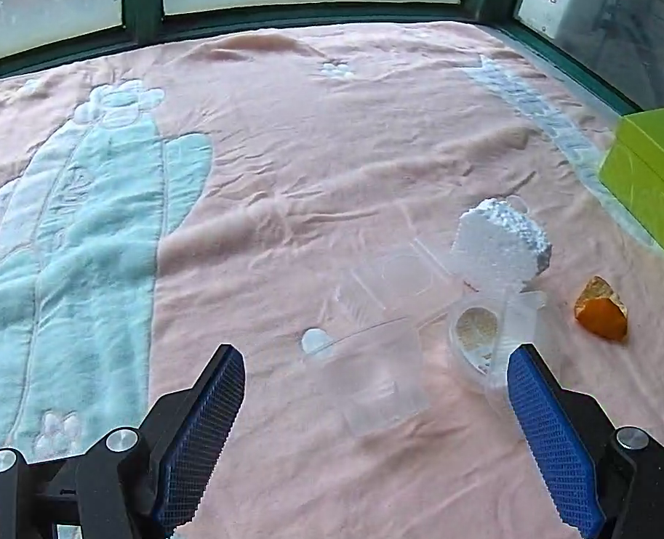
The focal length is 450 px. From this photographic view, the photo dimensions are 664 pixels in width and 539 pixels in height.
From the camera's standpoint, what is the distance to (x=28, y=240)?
29.1cm

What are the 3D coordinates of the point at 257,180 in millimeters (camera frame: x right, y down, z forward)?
(-62, -72, 360)

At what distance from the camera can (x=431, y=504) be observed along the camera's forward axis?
0.710ft

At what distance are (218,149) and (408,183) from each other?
0.564ft

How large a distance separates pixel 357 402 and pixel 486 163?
283 millimetres

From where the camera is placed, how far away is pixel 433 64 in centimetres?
55.7

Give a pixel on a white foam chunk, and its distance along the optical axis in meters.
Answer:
(502, 244), 0.278 meters

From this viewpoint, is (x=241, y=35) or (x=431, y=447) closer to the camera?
(x=431, y=447)

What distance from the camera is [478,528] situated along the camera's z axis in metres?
0.208

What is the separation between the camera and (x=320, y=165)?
383mm

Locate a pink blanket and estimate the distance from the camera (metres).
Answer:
(302, 193), 0.356 metres

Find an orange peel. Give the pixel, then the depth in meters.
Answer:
[601,311], 0.288 meters

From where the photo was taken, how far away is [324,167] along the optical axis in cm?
38.2

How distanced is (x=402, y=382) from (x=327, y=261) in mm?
102

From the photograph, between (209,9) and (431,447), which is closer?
(431,447)

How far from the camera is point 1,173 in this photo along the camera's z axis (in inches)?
12.91

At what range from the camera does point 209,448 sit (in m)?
0.093

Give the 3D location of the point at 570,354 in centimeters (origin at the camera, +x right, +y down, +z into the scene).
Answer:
(17.0, 6.4, 28.7)

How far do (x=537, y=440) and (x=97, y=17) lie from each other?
0.649m

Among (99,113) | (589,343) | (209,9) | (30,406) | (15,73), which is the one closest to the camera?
(30,406)
